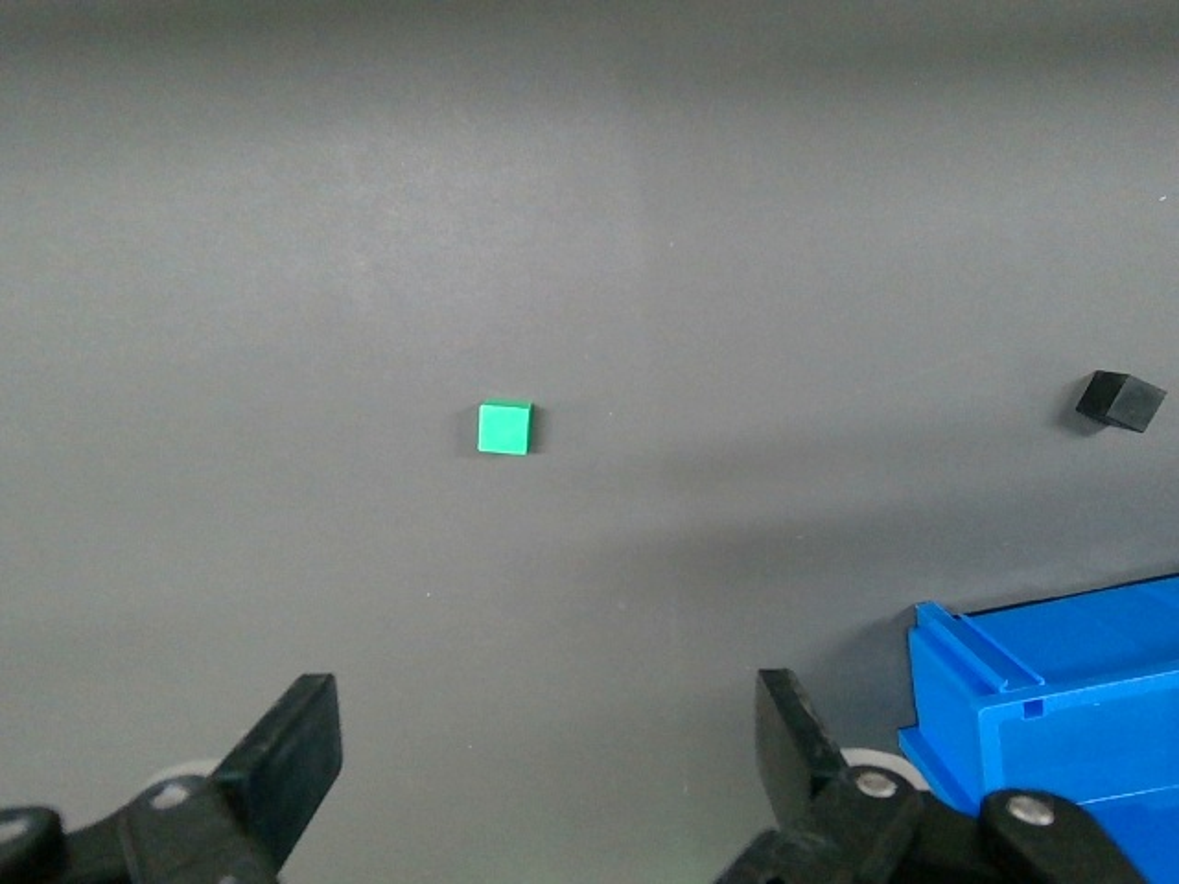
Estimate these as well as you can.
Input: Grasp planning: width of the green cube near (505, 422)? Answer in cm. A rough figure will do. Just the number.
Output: 4
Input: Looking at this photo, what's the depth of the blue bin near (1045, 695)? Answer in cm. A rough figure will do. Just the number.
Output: 45
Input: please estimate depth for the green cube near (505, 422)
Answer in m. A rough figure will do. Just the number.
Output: 0.53
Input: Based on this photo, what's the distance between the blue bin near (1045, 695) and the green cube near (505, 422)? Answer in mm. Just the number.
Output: 402
